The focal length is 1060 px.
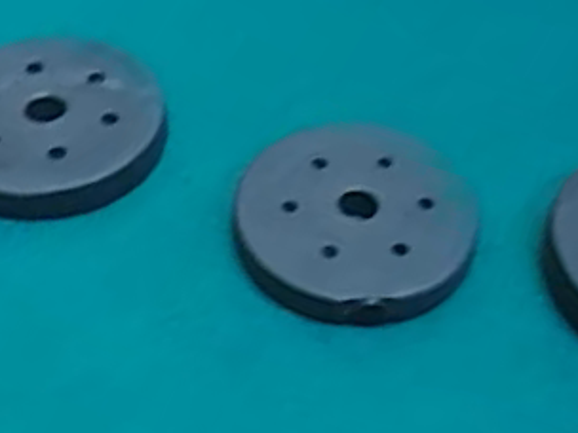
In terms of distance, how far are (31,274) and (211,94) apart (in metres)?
1.008

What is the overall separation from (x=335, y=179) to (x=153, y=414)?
0.728ft

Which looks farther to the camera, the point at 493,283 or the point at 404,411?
the point at 493,283

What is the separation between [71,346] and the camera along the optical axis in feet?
2.301

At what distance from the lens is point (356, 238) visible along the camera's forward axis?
0.749 m

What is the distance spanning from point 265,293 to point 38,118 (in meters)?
0.225

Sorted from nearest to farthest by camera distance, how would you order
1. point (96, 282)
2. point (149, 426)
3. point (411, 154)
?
point (149, 426) → point (96, 282) → point (411, 154)

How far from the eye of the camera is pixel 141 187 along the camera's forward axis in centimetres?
78.1

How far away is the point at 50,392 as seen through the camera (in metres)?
0.681

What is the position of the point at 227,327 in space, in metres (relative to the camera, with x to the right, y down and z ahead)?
(-0.041, 0.074, 0.711)

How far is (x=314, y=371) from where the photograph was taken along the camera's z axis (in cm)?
69.6

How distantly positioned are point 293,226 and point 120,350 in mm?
145

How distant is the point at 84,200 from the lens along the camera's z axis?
0.778m

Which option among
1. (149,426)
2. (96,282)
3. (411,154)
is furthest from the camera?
(411,154)

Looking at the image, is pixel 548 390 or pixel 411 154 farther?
pixel 411 154

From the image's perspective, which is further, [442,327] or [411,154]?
[411,154]

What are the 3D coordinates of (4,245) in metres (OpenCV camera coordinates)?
(-0.196, 0.020, 0.757)

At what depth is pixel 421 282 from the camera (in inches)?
28.16

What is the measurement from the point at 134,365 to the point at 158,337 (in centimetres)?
2.6

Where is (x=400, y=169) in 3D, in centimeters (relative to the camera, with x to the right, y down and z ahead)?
(8.4, -3.5, 79.7)

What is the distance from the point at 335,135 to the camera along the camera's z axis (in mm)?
836

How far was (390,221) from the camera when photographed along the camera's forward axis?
29.82 inches

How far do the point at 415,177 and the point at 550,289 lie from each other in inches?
5.20
